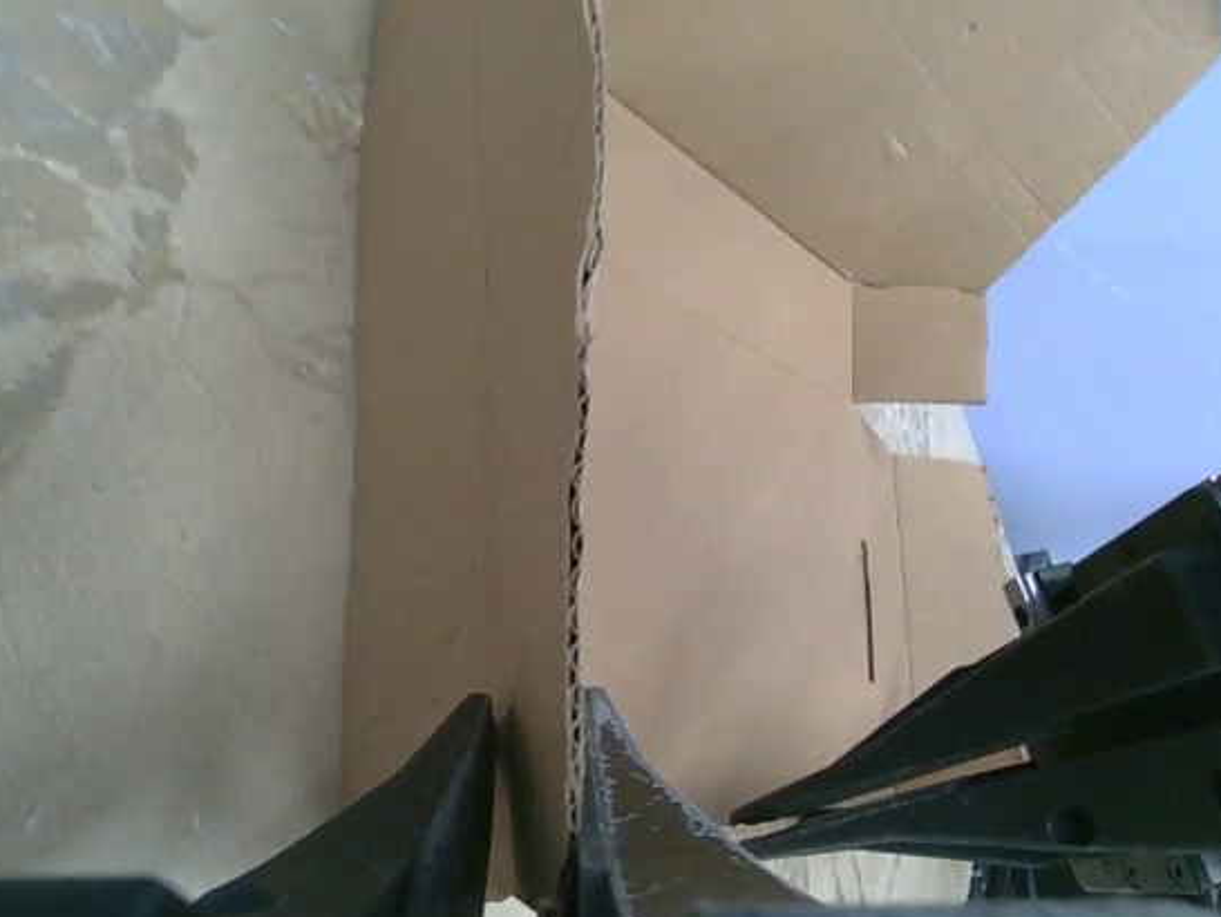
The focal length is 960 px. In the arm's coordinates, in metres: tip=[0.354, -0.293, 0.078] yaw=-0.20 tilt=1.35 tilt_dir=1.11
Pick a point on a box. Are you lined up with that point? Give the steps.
Box: at (689, 244)
Going straight down, the gripper lands at: (287, 752)
Gap right in the image ~ 0.130 m
Gap up in the image ~ 0.197 m
Image right, in the arm's axes = (cos(yaw), sin(yaw)) = (cos(-0.20), sin(-0.20)) = (0.980, -0.199)
Image up, in the arm's axes = (-sin(yaw), cos(yaw)) = (0.199, 0.980)
Move = gap right * image right + gap up * image up = 0.130 * (0.980, -0.199) + 0.197 * (0.199, 0.980) = (0.167, 0.167) m
Goal = tip + move = (0.354, -0.293) + (0.167, 0.167) = (0.521, -0.126) m
Length of the move = sqrt(0.167**2 + 0.167**2) = 0.236 m
Lined up (within 0.02 m)? 0.236 >= 0.02, so no
